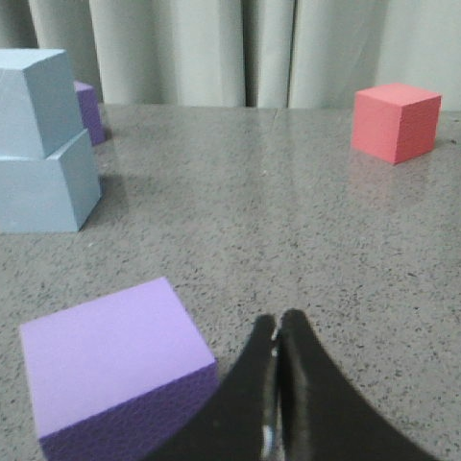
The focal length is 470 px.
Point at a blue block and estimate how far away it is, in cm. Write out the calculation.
Position in the image: (27, 109)
Edge pixels: (29, 49), (29, 157)
Apparent span = 157 - 49 = 108 px
Physical span ≈ 8.0 cm
Distance = focal length · physical span / apparent span = 470 · 8.0 / 108 = 34.8 cm
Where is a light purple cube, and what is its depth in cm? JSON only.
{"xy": [121, 364], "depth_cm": 17.5}
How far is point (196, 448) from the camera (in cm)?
6.4
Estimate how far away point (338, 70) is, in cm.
61.7
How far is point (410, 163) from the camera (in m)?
0.47
